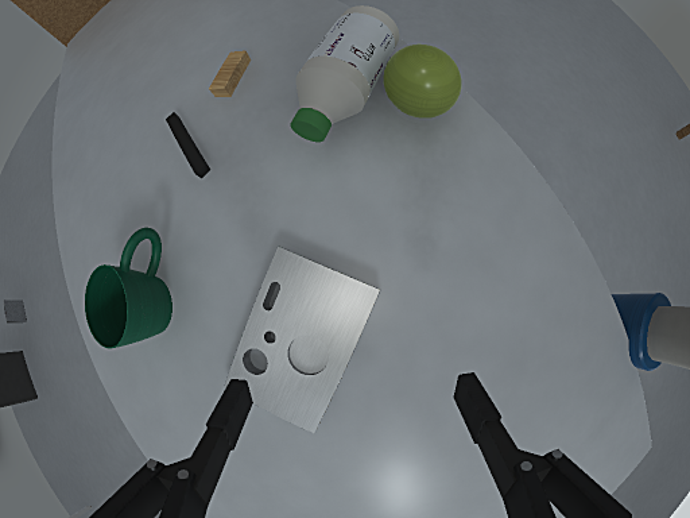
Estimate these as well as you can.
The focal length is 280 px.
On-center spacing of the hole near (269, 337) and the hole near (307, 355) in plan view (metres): 0.032 m
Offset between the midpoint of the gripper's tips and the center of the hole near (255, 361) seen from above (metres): 0.082 m
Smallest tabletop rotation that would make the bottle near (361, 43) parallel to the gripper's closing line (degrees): 66°
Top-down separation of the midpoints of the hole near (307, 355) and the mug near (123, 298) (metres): 0.173 m
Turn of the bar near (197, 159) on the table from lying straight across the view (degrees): 52°
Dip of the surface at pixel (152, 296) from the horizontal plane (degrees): 84°
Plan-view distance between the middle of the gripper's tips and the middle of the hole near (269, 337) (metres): 0.070 m
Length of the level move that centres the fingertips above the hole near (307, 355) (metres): 0.039 m
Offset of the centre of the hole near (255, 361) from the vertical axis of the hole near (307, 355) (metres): 0.044 m
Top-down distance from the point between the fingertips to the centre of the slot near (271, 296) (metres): 0.083 m
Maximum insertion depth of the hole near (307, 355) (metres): 0.005 m
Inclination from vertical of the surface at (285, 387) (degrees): 90°
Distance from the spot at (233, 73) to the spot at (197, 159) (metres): 0.106 m
